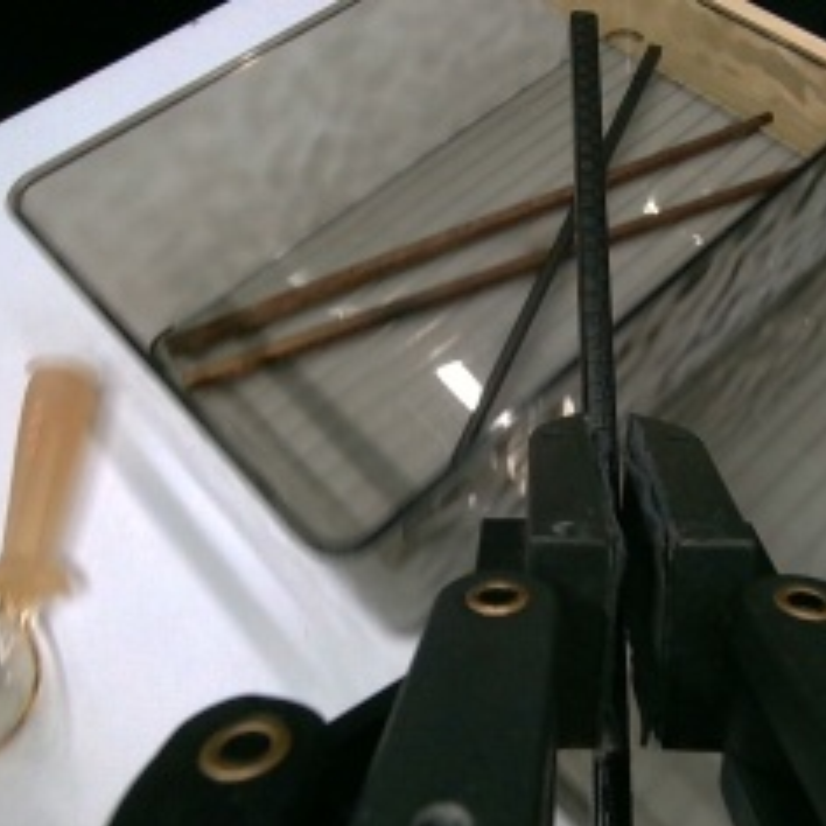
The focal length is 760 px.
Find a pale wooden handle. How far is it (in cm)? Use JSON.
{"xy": [22, 579], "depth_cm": 22.8}
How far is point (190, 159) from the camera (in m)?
0.244
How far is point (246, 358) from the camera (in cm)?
26.2
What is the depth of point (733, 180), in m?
0.297
